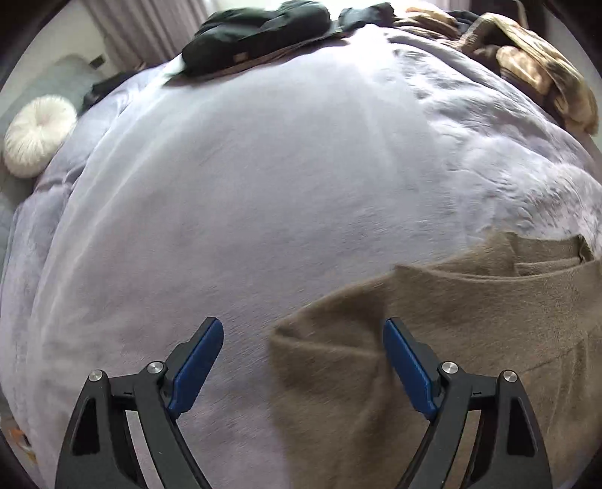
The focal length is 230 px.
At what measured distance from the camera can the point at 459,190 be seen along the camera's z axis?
0.155 m

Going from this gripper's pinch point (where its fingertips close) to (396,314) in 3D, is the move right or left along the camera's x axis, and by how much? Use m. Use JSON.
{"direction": "right", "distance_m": 0.056}

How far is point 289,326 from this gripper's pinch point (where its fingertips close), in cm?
1.0

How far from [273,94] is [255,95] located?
23mm

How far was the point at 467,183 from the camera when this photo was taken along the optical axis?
0.156 metres

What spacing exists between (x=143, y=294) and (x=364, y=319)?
158 mm

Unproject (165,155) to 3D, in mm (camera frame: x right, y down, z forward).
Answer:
(-143, -104, 199)

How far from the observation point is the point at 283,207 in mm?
162

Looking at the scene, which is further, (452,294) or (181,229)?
(181,229)

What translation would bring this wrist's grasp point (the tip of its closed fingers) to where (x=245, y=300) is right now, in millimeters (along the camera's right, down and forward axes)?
(-35, -6, 12)

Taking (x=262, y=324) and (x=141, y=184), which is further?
(x=141, y=184)

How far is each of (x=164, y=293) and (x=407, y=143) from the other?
0.234m

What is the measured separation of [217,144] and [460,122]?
0.272 metres

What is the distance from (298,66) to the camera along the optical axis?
0.844 feet

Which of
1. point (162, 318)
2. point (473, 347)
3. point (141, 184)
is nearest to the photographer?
point (473, 347)

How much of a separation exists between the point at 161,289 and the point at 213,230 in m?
0.059

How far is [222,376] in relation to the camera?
126 mm

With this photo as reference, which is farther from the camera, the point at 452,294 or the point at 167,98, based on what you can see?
the point at 167,98

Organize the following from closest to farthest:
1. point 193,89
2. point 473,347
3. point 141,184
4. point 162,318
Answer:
point 473,347 → point 162,318 → point 141,184 → point 193,89

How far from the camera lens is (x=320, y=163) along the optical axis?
17.4cm

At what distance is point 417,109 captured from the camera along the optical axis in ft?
0.649

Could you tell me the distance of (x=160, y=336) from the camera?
13.5 cm

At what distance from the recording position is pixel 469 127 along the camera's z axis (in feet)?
0.616

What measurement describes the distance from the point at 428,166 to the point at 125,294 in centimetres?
27.2

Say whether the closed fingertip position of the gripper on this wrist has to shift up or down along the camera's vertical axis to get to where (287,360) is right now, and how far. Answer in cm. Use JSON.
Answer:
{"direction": "down", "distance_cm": 2.7}

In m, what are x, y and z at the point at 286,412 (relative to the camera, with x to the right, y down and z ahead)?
(-0.009, 0.093, 0.115)

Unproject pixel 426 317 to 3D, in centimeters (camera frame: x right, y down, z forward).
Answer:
(7.5, 3.8, 12.3)
